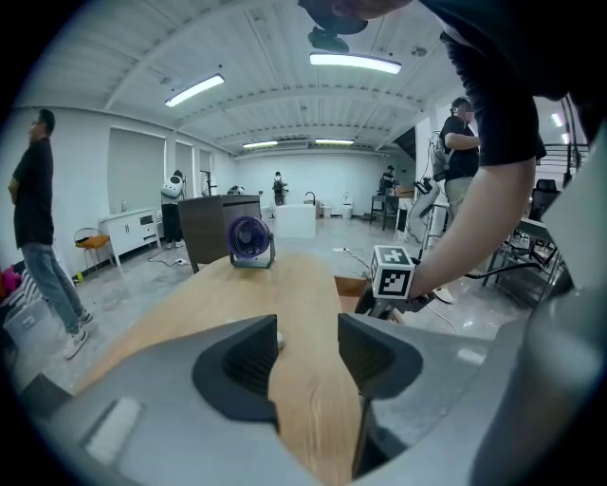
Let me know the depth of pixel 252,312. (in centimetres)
30.7 centimetres
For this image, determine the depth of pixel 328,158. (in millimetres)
4444 millimetres
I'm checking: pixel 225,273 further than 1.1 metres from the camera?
No
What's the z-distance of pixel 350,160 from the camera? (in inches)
173.2 inches
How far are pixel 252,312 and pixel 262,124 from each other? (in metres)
4.576 metres
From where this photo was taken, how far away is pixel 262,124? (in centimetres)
313.7 centimetres
